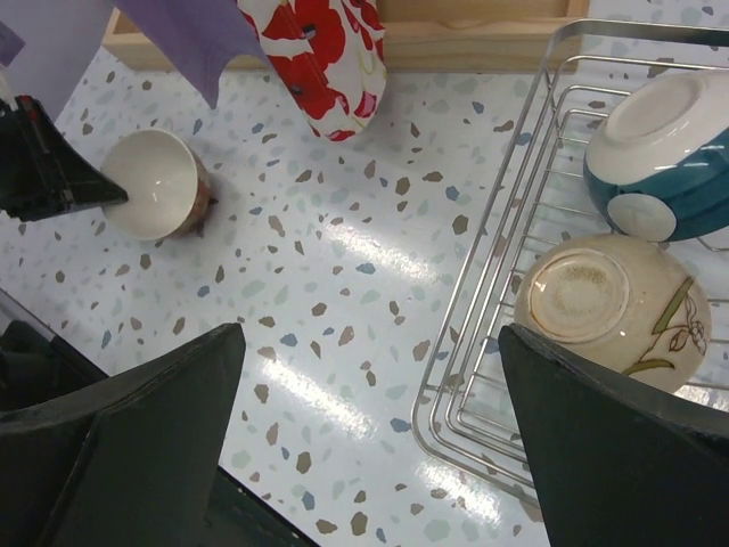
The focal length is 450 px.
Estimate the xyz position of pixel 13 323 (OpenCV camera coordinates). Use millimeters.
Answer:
(-448, 53, 550)

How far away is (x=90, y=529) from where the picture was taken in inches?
2.92

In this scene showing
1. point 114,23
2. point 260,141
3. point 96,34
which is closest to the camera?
point 260,141

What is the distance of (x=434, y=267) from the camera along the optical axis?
1.339 feet

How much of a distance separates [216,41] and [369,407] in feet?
1.110

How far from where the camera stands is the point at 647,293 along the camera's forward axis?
243 millimetres

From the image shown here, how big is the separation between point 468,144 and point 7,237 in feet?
2.056

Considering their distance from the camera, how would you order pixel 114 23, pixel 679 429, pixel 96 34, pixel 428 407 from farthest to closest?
pixel 96 34
pixel 114 23
pixel 428 407
pixel 679 429

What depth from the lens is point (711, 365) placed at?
324mm

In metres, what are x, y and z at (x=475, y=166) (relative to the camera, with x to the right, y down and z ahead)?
(0.096, -0.106, 0.419)

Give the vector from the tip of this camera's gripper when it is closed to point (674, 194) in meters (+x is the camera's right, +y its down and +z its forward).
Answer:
(0.175, -0.067, 0.105)

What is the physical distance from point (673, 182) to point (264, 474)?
393 mm

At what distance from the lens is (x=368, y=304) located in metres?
0.419

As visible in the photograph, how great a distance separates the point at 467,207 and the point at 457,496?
9.70 inches

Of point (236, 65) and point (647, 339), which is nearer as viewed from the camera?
point (647, 339)

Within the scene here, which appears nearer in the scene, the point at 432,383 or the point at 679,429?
the point at 679,429

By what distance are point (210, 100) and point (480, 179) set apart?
0.826ft

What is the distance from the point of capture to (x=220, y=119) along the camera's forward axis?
53.6 cm

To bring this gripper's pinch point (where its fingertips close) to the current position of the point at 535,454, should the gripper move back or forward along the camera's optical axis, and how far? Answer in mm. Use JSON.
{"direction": "back", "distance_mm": 33}

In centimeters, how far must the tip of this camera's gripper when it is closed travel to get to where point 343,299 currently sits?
28.1

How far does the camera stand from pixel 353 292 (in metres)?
0.427

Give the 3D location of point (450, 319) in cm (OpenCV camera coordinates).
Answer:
(6.7, 3.4, 39.3)

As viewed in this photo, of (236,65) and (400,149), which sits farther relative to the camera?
(236,65)

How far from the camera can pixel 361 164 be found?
0.458 m

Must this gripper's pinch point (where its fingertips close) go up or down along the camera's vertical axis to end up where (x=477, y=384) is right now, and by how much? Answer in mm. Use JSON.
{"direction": "down", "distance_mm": 69}

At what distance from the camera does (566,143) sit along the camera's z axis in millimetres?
396
